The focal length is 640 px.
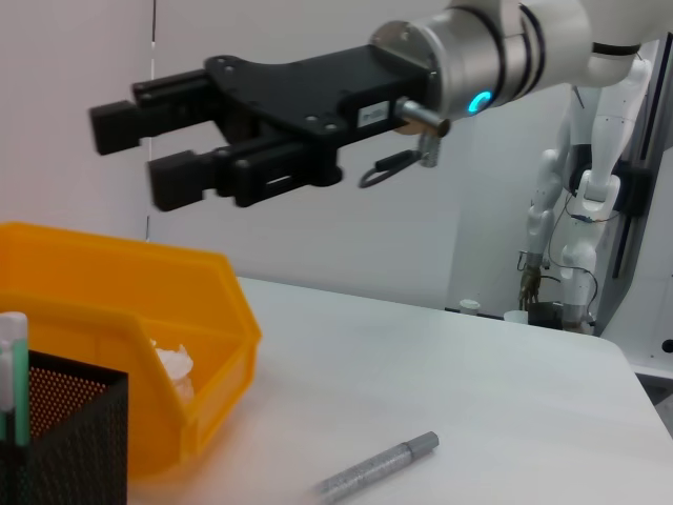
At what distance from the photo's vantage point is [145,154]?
825 millimetres

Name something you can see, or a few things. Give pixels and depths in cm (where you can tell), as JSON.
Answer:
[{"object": "yellow trash can", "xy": [126, 315], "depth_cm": 36.2}, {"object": "green-and-white glue stick", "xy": [13, 375]}, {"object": "art knife", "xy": [379, 468], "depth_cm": 42.9}]

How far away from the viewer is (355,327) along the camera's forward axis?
0.699 m

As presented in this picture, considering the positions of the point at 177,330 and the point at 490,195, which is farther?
the point at 490,195

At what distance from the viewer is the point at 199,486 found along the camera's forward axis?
1.349 feet

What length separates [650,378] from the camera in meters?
1.936

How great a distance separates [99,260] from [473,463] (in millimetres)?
320

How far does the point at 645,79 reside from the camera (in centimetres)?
175.6

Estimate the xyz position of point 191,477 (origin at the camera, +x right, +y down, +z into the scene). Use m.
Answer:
(-0.089, 0.144, 0.419)

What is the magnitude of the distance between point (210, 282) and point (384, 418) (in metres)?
0.177

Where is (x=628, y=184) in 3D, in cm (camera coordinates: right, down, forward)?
(86.6, -20.4, 187.2)

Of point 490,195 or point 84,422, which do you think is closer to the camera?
point 84,422

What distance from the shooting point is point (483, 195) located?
2564 millimetres

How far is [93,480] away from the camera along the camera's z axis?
0.296m

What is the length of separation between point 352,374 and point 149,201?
0.415 m

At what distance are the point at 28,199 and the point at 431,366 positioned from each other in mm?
415

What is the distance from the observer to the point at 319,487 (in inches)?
15.94
